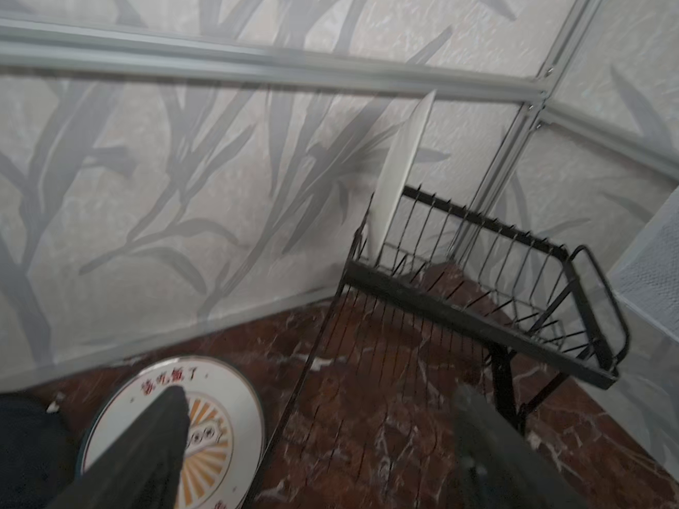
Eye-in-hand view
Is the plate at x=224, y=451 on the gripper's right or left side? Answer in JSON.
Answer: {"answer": "left"}
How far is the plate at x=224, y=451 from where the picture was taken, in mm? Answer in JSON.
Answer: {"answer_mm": 414}
